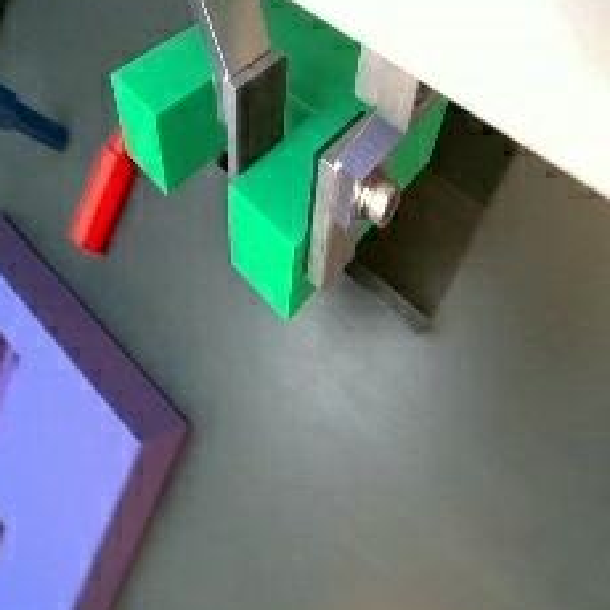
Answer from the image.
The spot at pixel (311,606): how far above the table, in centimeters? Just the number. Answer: 0
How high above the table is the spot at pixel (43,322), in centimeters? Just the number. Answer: 5
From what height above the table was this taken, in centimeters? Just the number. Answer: 24
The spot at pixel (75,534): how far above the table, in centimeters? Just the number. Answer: 5
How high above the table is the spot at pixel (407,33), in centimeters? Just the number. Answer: 17
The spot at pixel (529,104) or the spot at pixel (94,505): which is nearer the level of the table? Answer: spot at pixel (94,505)
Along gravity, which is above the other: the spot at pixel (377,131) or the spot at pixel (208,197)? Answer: spot at pixel (377,131)
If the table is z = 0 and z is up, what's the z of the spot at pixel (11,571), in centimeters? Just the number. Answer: 5
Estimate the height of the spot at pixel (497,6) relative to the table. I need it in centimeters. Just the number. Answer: 18
